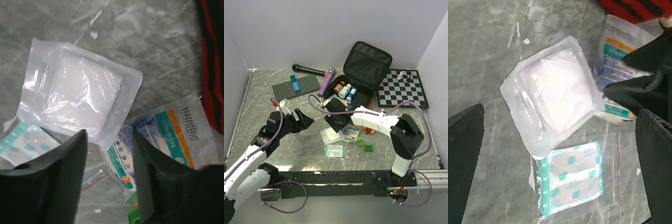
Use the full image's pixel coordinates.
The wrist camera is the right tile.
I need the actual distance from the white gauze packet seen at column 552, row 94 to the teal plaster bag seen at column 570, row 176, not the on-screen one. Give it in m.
0.094 meters
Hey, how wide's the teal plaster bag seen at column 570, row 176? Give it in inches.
3.2 inches
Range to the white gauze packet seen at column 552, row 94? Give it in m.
0.327 meters
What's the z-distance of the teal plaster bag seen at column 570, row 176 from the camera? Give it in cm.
34.2 centimeters
